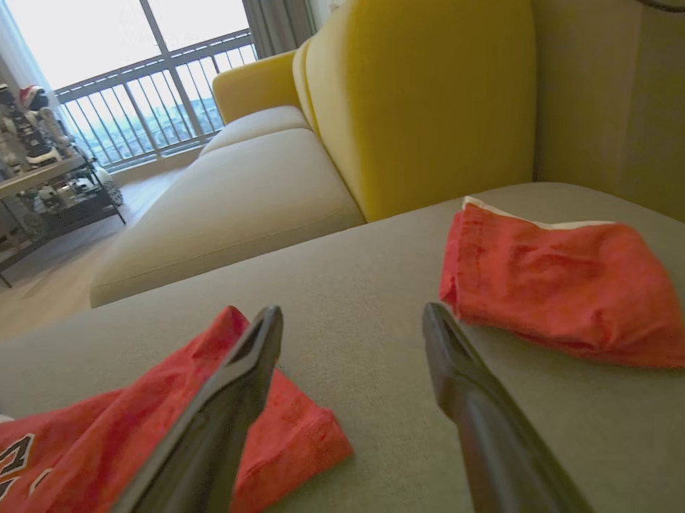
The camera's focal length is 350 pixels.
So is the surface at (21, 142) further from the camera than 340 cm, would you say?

nope

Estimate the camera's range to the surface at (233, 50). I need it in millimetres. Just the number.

2833

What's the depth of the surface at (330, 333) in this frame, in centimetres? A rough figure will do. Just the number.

30

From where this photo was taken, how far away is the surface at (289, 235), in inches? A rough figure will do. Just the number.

25

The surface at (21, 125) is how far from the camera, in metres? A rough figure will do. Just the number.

2.08

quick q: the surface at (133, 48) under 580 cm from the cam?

yep

